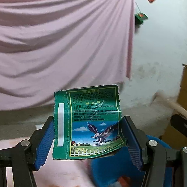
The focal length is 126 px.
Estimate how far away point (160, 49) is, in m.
1.374
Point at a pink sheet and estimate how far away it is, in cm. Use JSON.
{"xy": [38, 47], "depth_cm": 85.1}
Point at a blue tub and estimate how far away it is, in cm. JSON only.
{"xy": [125, 179], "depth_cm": 39.9}
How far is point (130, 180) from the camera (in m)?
0.394
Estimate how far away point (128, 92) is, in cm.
138.1
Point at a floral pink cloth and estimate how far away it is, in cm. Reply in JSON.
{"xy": [54, 179], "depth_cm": 18.7}
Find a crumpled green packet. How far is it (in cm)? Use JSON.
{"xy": [88, 122], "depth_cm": 9.8}
